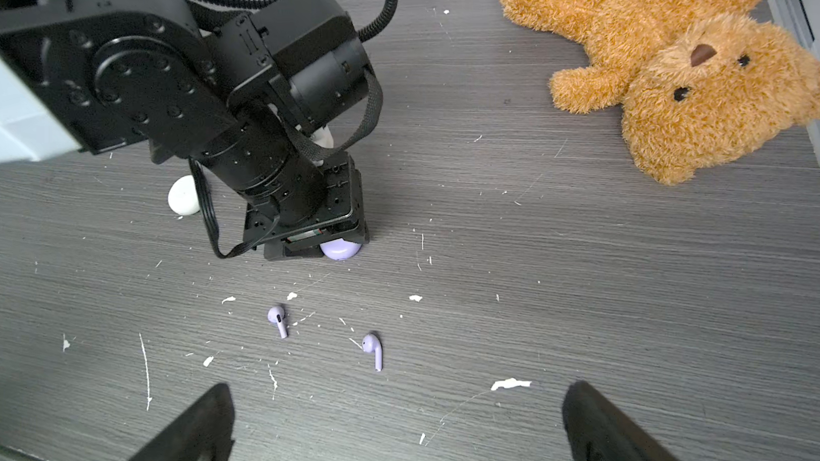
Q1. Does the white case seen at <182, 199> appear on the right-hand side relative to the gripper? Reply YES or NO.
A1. NO

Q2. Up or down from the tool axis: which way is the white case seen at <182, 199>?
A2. down

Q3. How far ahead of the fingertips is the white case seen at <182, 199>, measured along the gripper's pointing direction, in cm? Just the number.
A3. 32.3

